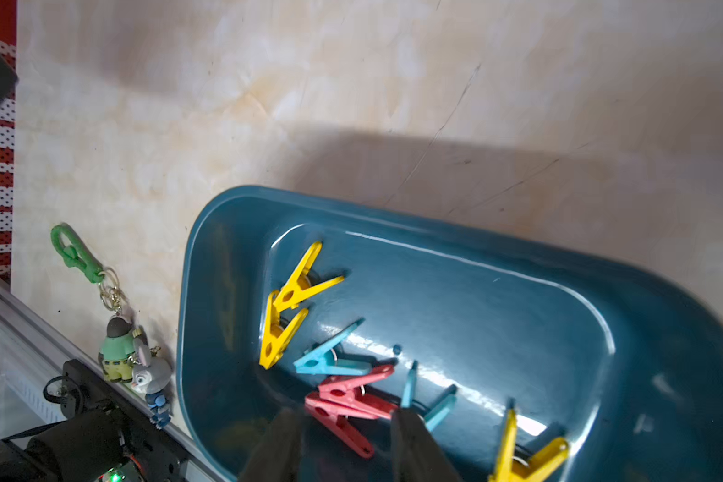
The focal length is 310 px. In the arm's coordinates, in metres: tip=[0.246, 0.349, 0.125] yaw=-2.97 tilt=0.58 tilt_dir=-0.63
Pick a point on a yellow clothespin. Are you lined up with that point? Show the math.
Yellow clothespin: at (514, 479)
Going straight down, the gripper lands at: (415, 335)
Gap right in the image ≈ 0.057 m
Gap up in the image ≈ -0.067 m
Image right, in the arm's axes = (cos(yaw), sin(yaw)) = (cos(-2.97), sin(-2.97)) = (-0.985, -0.171)
Image up, in the arm's axes = (-sin(yaw), cos(yaw)) = (0.171, -0.985)
Move = gap right · image right + gap up · image up = 0.057 · (-0.985, -0.171) + (-0.067) · (0.171, -0.985) = (-0.068, 0.056) m
Target = tip + move = (0.246, 0.349) + (-0.068, 0.056) = (0.178, 0.405) m
Distance to move = √((-0.068)² + 0.056²) = 0.088 m
Lined up (within 0.02 m)? 0.088 ≥ 0.02, so no
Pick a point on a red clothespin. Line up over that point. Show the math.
Red clothespin: at (340, 390)
Going straight down, the gripper lands at: (415, 335)
Gap right in the image ≈ -0.050 m
Gap up in the image ≈ -0.041 m
Image right, in the arm's axes = (cos(yaw), sin(yaw)) = (cos(-2.97), sin(-2.97)) = (-0.985, -0.171)
Image up, in the arm's axes = (-sin(yaw), cos(yaw)) = (0.171, -0.985)
Move = gap right · image right + gap up · image up = -0.050 · (-0.985, -0.171) + (-0.041) · (0.171, -0.985) = (0.042, 0.049) m
Target = tip + move = (0.246, 0.349) + (0.042, 0.049) = (0.288, 0.398) m
Distance to move = √(0.042² + 0.049²) = 0.065 m
Lined up before the move (within 0.02 m)? 0.065 ≥ 0.02, so no
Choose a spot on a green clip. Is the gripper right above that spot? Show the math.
Green clip: at (74, 253)
Going straight down, the gripper lands at: (415, 335)
Gap right in the image ≈ -0.380 m
Gap up in the image ≈ 0.041 m
Image right, in the arm's axes = (cos(yaw), sin(yaw)) = (cos(-2.97), sin(-2.97)) = (-0.985, -0.171)
Image up, in the arm's axes = (-sin(yaw), cos(yaw)) = (0.171, -0.985)
Move = gap right · image right + gap up · image up = -0.380 · (-0.985, -0.171) + 0.041 · (0.171, -0.985) = (0.381, 0.025) m
Target = tip + move = (0.246, 0.349) + (0.381, 0.025) = (0.627, 0.374) m
Distance to move = √(0.381² + 0.025²) = 0.382 m
Lined up (within 0.02 m)? 0.382 ≥ 0.02, so no
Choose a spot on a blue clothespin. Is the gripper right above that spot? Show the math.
Blue clothespin: at (319, 361)
Going straight down, the gripper lands at: (415, 335)
Gap right in the image ≈ -0.065 m
Gap up in the image ≈ -0.022 m
Image right, in the arm's axes = (cos(yaw), sin(yaw)) = (cos(-2.97), sin(-2.97)) = (-0.985, -0.171)
Image up, in the arm's axes = (-sin(yaw), cos(yaw)) = (0.171, -0.985)
Move = gap right · image right + gap up · image up = -0.065 · (-0.985, -0.171) + (-0.022) · (0.171, -0.985) = (0.060, 0.033) m
Target = tip + move = (0.246, 0.349) + (0.060, 0.033) = (0.306, 0.382) m
Distance to move = √(0.060² + 0.033²) = 0.068 m
Lined up (within 0.02 m)? 0.068 ≥ 0.02, so no
